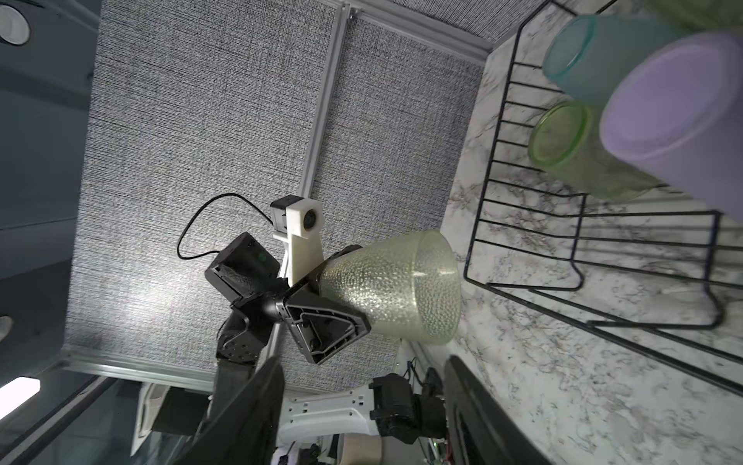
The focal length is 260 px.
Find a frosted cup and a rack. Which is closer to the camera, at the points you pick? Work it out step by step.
Frosted cup: pixel (396, 279), depth ≈ 19.6 cm
Rack: pixel (571, 220), depth ≈ 34.3 cm
Compare the depths: 19.6 < 34.3
Answer: frosted cup
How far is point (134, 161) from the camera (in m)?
0.673
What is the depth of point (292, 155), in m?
0.716
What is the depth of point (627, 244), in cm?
27.4
